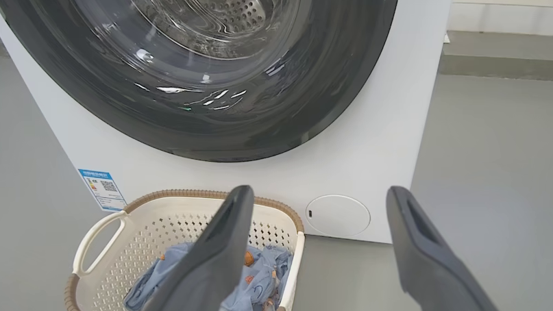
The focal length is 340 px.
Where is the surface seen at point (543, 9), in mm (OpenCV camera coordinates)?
(906, -498, 1043)

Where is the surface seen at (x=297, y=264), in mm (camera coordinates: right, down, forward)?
(25, 124, 395)

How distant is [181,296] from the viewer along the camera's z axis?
2.76 inches

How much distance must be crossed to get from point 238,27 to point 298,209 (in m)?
0.29

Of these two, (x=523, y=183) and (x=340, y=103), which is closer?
(x=340, y=103)

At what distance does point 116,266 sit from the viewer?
1.627 feet

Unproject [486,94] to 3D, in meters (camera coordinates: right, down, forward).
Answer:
(0.618, -0.178, 0.943)

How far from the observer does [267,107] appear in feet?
1.30

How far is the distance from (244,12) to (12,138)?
33.59 inches

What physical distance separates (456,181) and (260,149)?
466mm

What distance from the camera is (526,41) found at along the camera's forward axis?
105.7 cm

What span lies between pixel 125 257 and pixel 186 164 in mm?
156

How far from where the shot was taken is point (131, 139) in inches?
20.88

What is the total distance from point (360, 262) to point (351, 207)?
0.10 meters

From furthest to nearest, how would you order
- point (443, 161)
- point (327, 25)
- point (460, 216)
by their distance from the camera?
1. point (443, 161)
2. point (460, 216)
3. point (327, 25)

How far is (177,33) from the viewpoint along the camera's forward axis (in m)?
0.45

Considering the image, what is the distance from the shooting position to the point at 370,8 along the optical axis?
295 millimetres

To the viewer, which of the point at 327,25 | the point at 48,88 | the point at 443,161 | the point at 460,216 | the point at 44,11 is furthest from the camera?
the point at 443,161

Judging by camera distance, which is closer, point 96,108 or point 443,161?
point 96,108

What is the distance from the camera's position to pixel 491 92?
0.95 m

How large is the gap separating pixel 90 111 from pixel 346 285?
448 mm

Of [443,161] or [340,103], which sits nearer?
[340,103]

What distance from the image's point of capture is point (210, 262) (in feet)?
0.25
